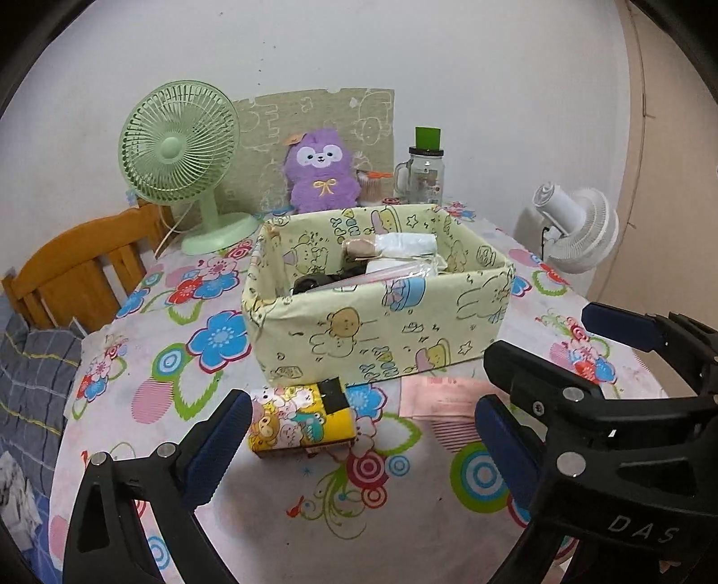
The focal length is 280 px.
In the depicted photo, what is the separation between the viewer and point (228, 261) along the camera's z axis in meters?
0.412

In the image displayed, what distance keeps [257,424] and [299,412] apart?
0.101 feet

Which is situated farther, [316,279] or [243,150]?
[243,150]

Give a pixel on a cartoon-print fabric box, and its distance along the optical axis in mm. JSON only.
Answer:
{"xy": [382, 324], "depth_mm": 176}

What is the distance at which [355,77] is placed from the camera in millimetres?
484

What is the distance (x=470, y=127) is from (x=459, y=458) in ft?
2.403

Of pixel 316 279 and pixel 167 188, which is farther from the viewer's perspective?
pixel 167 188

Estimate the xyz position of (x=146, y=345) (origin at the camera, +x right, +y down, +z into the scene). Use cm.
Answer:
(-25.8, 5.9, 25.9)

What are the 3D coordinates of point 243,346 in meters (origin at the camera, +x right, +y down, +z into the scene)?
(-0.118, 0.054, 0.260)

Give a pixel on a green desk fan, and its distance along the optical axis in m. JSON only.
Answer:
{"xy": [180, 148], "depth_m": 0.308}

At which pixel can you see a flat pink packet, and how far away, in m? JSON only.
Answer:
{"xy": [445, 396], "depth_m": 0.196}

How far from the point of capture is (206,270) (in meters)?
0.401

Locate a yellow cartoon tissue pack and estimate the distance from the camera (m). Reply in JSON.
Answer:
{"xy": [301, 423], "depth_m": 0.166}

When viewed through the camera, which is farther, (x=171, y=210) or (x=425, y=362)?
(x=171, y=210)

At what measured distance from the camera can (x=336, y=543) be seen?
11.5cm

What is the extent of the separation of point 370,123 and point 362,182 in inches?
6.19

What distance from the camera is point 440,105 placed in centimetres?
55.1

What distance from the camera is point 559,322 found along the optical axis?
0.888 ft

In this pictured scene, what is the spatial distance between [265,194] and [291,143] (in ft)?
0.468

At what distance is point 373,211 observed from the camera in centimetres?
28.8

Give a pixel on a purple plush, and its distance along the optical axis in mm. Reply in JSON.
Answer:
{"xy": [321, 173], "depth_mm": 491}

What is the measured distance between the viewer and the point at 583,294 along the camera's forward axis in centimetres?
103.5
